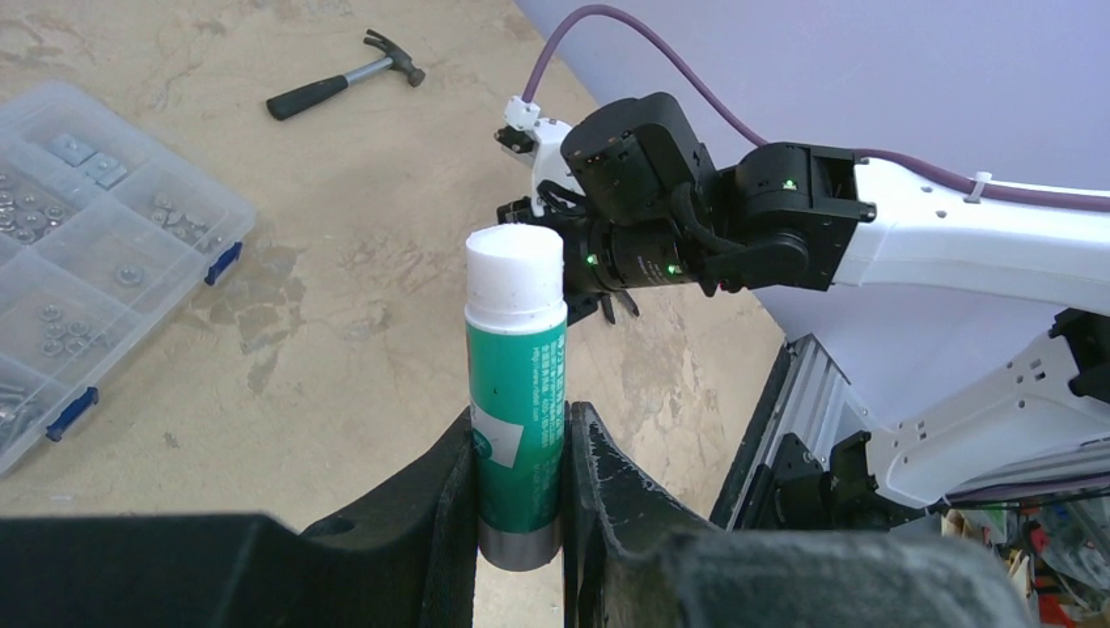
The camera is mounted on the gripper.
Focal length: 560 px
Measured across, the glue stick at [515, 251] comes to 0.018 metres.
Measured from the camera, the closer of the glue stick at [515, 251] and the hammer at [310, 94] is the glue stick.
